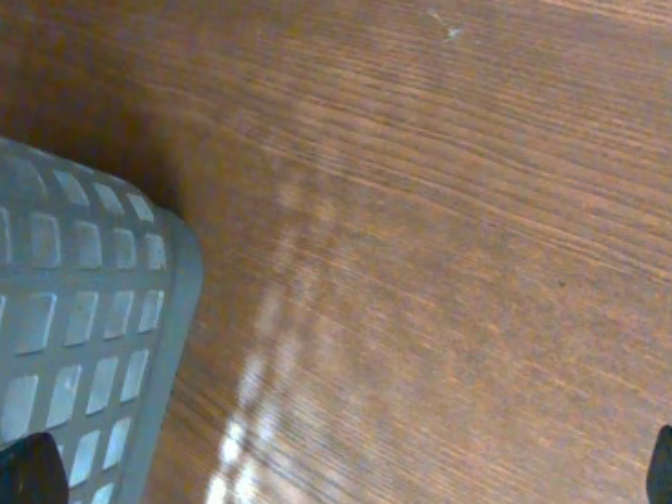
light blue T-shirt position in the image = not visible
lens-to-spot at pixel (375, 448) distance (metres) = 0.298
wood table pixel = (506, 198)
deeper object, the spot at pixel (309, 267) vs the spot at pixel (50, 329) = spot at pixel (309, 267)
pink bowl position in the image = not found
